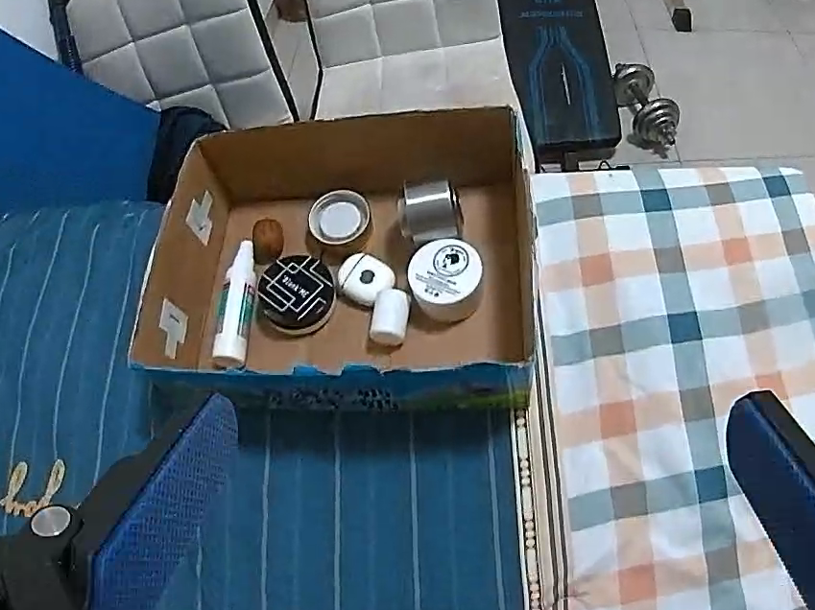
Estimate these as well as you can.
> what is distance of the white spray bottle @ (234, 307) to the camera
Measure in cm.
51.2 centimeters
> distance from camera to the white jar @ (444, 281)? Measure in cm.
50.4 centimeters
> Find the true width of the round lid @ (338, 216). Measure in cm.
6.4 centimeters
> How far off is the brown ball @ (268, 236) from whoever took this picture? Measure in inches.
22.2 inches
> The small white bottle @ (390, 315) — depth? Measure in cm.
50.7 centimeters
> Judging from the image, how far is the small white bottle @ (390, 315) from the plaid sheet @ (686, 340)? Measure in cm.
26.1 centimeters
